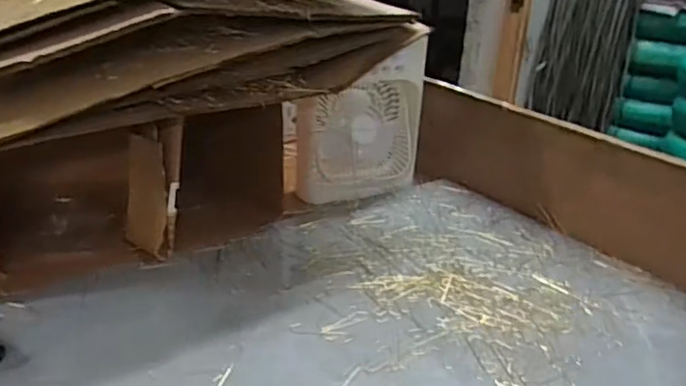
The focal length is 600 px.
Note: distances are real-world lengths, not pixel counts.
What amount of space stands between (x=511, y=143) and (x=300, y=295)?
0.390 meters

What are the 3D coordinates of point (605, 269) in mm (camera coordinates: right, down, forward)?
(324, 95, 737)

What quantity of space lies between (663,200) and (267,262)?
1.607 ft

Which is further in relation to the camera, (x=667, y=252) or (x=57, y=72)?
(x=667, y=252)

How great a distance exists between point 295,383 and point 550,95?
1.476 meters

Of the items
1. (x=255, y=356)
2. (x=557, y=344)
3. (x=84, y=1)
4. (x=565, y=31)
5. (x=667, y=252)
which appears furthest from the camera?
(x=565, y=31)

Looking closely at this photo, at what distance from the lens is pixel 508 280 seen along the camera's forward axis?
707mm

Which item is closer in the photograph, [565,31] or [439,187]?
[439,187]

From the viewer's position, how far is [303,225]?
2.679ft

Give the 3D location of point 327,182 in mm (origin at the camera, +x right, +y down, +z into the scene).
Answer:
(-24, -16, 911)

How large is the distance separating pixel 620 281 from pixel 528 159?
20.8cm

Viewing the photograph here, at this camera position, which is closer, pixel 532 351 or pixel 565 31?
pixel 532 351

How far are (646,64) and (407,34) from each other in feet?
3.621

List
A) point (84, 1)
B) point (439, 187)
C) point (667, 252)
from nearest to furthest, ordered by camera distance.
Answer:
point (84, 1)
point (667, 252)
point (439, 187)

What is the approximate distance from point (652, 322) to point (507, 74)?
122.9cm

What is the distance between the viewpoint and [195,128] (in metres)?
0.837

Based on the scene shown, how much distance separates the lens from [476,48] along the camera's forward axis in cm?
188.0

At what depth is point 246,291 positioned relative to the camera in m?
0.649

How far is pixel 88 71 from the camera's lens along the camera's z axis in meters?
0.542

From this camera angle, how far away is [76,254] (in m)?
0.691

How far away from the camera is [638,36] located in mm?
1658

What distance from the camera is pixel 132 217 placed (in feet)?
2.277

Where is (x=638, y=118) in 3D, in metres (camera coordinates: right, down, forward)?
(0.805, -0.204, 1.625)
